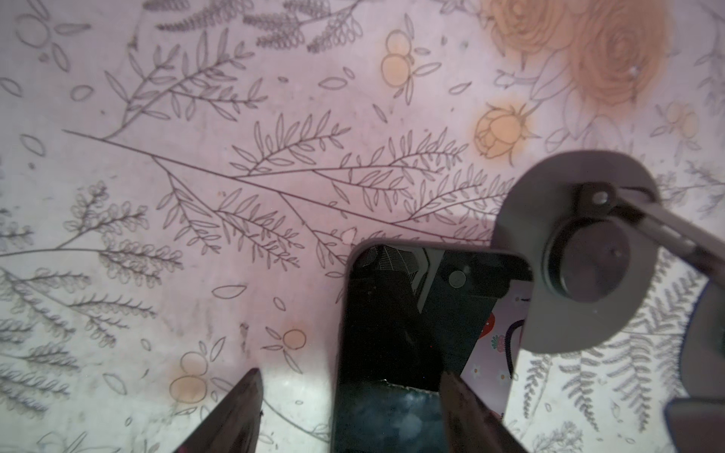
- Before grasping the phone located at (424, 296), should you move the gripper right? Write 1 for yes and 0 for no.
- 1
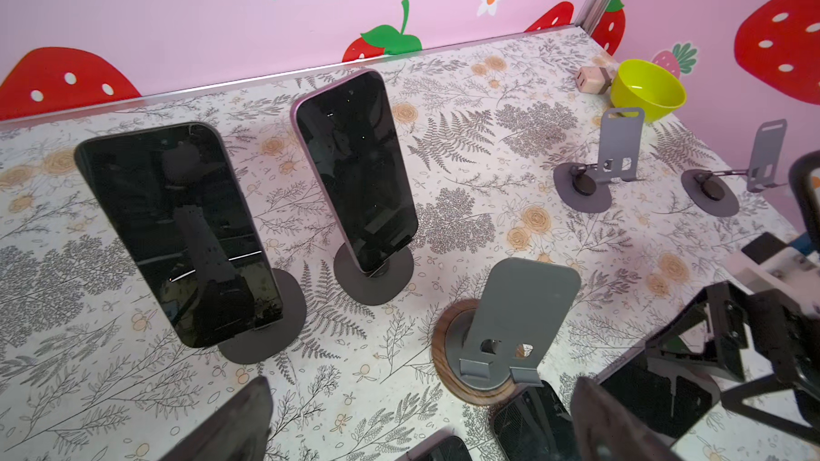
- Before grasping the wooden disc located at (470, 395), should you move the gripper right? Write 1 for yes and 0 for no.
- 1
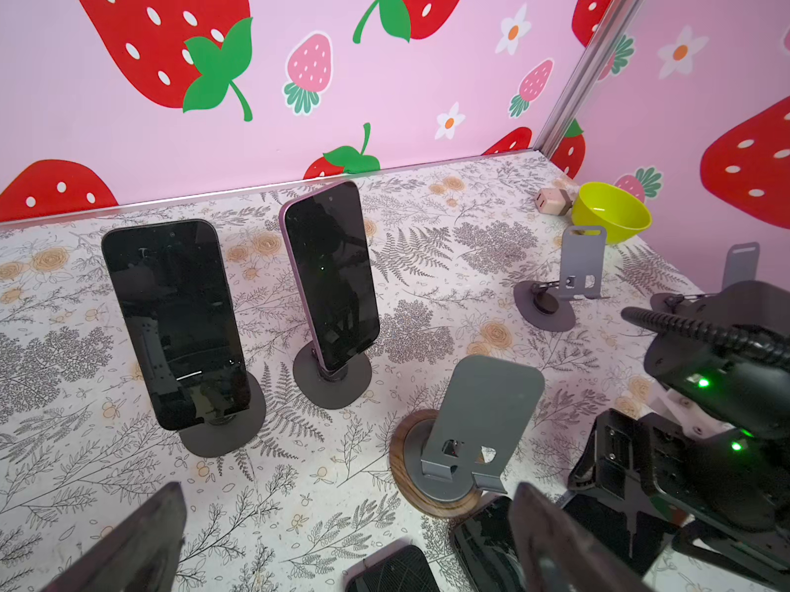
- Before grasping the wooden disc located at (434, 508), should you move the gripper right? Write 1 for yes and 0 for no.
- 1
